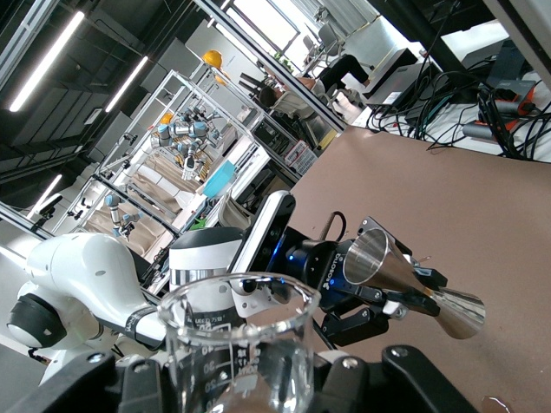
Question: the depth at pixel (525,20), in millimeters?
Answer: roughly 268 mm

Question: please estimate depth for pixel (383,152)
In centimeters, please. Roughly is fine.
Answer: roughly 103 cm

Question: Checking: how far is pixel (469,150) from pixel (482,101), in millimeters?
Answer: roughly 117 mm

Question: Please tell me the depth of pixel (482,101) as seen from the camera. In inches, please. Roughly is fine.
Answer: roughly 25 in

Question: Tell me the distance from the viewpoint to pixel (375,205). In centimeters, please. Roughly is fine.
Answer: roughly 88 cm

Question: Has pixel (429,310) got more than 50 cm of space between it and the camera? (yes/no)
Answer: no

